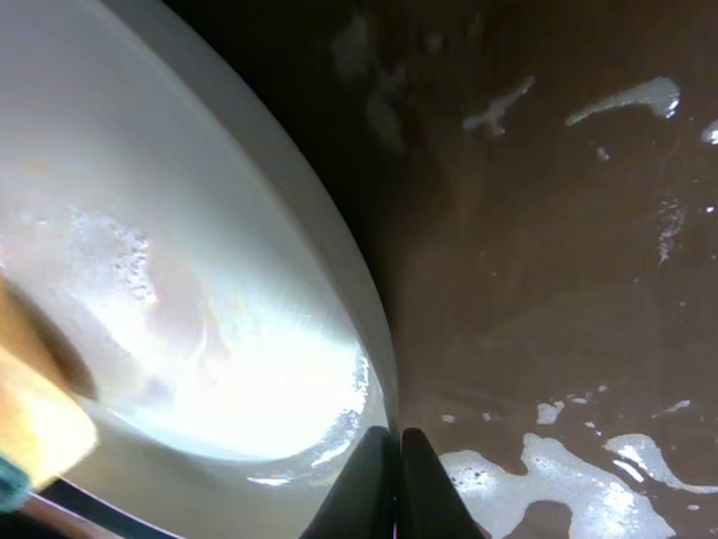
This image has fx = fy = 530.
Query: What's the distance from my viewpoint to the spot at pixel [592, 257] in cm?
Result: It's roughly 7.9 centimetres from the lens.
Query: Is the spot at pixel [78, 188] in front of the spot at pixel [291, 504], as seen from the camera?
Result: Yes
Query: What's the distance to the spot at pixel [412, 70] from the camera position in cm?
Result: Depth: 7.4 centimetres.
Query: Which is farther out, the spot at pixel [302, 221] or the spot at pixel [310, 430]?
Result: Farther: the spot at pixel [310, 430]
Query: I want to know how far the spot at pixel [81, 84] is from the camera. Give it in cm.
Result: Maybe 9.9 centimetres.
